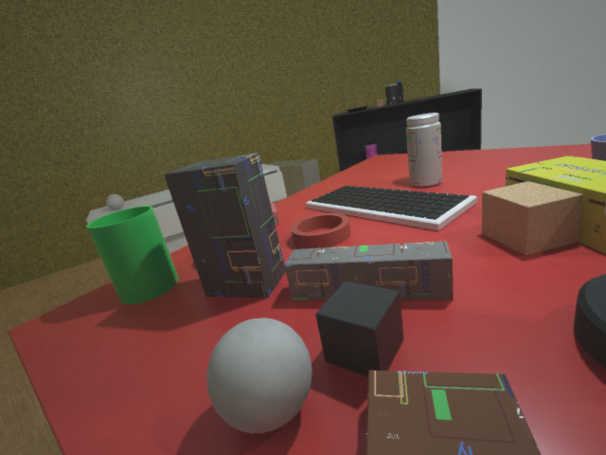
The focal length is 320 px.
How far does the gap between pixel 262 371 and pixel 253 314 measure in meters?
0.17

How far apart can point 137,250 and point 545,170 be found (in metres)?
0.56

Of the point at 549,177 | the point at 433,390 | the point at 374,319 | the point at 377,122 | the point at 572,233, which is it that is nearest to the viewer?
the point at 433,390

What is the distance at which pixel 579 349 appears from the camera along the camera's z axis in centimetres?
24.1

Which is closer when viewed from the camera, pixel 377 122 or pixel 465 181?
pixel 465 181

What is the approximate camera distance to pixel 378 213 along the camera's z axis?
0.55 meters

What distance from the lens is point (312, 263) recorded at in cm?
34.7

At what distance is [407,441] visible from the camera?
0.570ft

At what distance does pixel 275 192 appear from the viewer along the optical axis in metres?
1.61

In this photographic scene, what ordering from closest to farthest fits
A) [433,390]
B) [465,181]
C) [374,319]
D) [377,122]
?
1. [433,390]
2. [374,319]
3. [465,181]
4. [377,122]

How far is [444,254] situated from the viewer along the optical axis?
312 mm

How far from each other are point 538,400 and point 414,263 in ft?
0.46

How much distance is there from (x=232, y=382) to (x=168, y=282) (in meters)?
0.30

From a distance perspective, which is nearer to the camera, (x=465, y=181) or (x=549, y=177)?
(x=549, y=177)

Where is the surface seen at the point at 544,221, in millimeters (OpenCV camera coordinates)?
(272, -7, 358)

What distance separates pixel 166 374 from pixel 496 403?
0.880ft

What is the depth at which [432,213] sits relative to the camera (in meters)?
0.49

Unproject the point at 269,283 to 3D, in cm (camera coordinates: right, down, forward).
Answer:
(-4.1, 7.0, 39.2)

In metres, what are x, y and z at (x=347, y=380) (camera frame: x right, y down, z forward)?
(0.035, 0.122, 0.254)

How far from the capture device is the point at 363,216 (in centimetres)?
57.5

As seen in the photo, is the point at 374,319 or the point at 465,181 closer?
the point at 374,319

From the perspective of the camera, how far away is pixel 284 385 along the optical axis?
19.8 cm

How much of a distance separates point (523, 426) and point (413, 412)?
5.6cm
